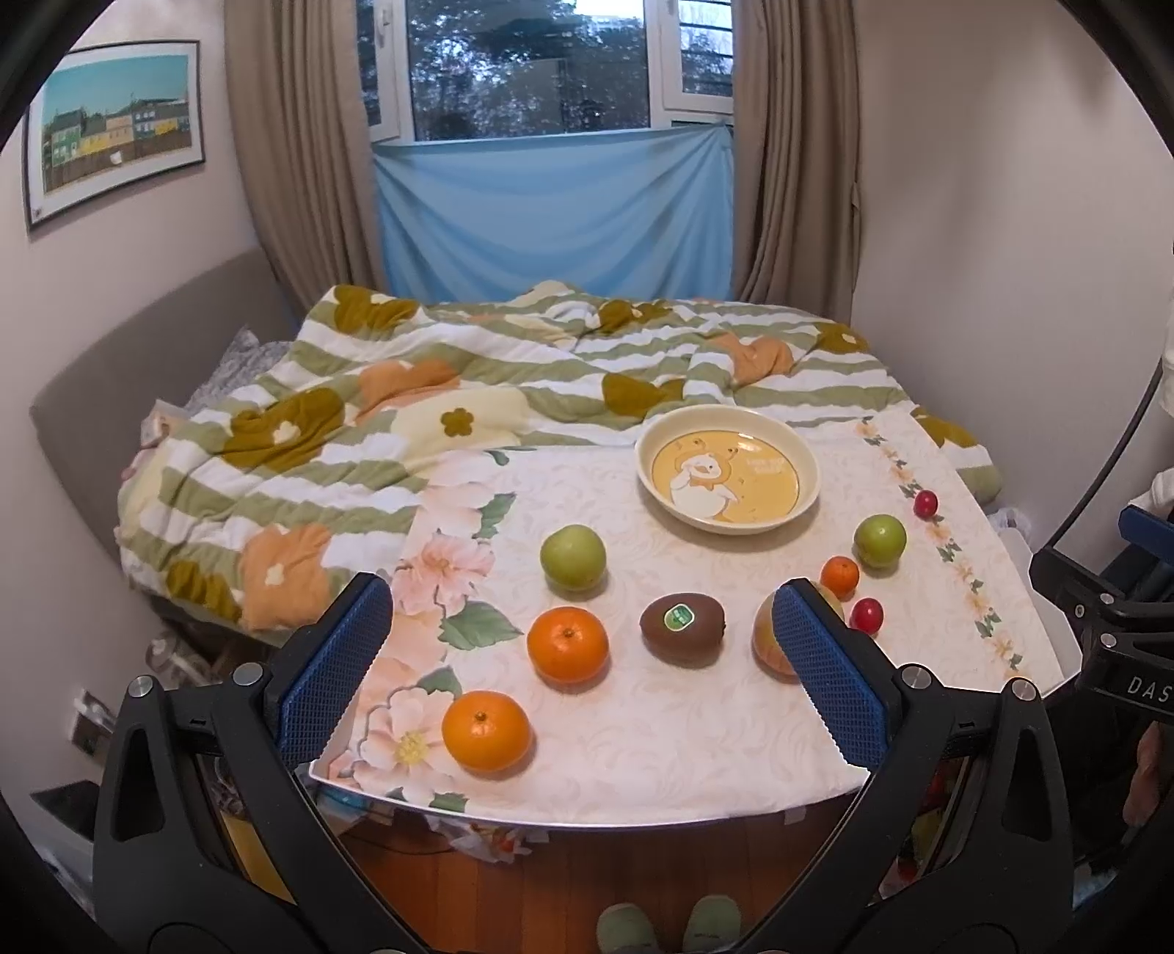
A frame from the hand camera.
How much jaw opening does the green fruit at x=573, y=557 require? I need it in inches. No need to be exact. That'd be about 2 in.
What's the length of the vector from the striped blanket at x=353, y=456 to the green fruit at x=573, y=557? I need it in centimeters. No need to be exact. The distance is about 69 cm.
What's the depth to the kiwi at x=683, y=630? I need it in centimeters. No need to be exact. 30 cm or so.
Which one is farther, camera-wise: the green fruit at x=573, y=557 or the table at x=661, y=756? The green fruit is the more distant one.
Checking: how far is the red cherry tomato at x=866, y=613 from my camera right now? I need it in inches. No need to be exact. The red cherry tomato at x=866, y=613 sits about 12 in away.
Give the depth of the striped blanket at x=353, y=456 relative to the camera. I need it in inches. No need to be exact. The depth is 34 in.
